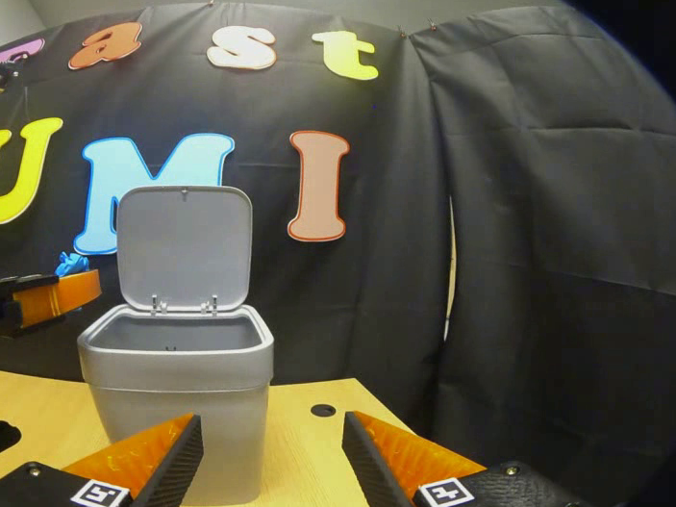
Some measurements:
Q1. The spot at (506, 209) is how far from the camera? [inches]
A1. 24.7 inches

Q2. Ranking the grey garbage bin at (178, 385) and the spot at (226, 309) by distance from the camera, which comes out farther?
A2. the spot at (226, 309)

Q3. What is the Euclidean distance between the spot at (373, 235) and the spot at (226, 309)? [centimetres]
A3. 47.3 centimetres

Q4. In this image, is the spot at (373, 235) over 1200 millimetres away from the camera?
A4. no

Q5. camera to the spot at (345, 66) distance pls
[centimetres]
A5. 72.4 centimetres

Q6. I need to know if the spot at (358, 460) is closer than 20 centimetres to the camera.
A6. yes

